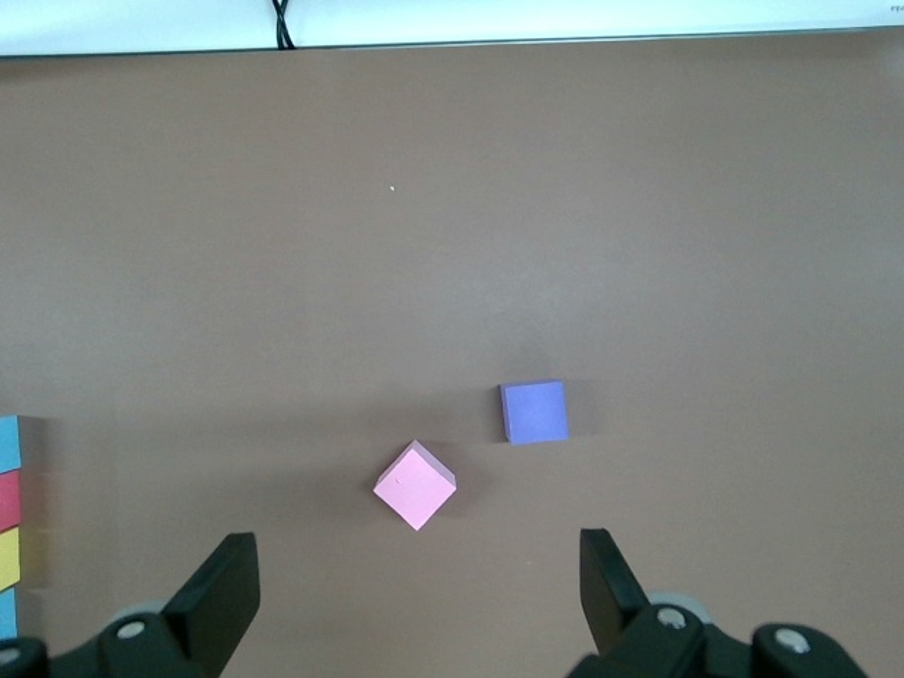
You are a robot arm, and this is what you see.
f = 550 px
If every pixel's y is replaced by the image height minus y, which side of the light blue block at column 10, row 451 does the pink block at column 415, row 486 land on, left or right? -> right
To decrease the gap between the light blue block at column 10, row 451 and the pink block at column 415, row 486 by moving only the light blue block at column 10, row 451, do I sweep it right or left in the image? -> right
